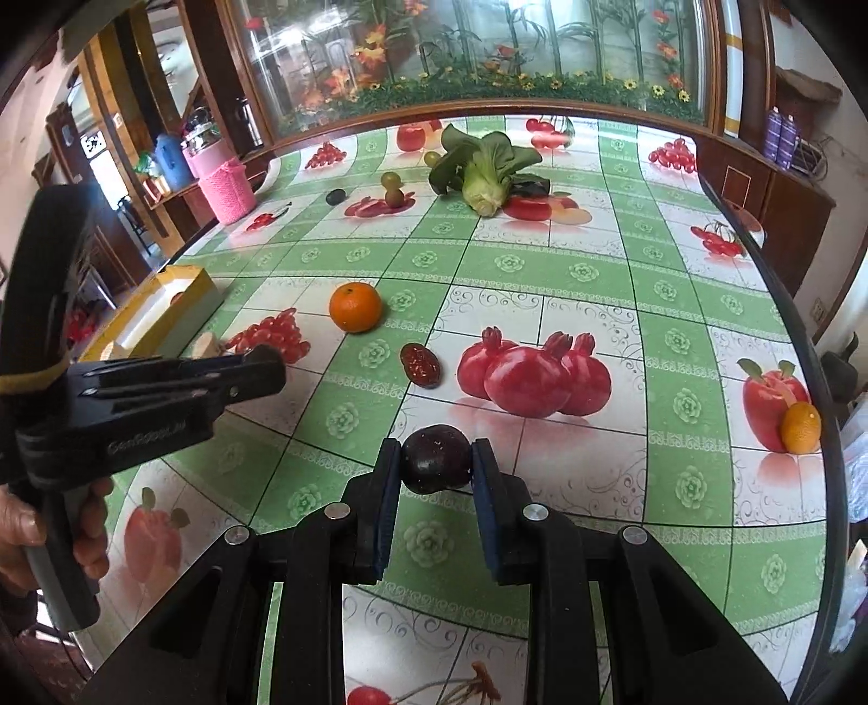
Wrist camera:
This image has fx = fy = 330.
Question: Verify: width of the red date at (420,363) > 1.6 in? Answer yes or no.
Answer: No.

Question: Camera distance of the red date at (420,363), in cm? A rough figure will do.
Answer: 18

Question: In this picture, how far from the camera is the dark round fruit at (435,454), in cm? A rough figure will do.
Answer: 11

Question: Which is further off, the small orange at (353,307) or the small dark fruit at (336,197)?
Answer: small dark fruit

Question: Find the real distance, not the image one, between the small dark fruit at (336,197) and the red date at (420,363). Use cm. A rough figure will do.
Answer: 31

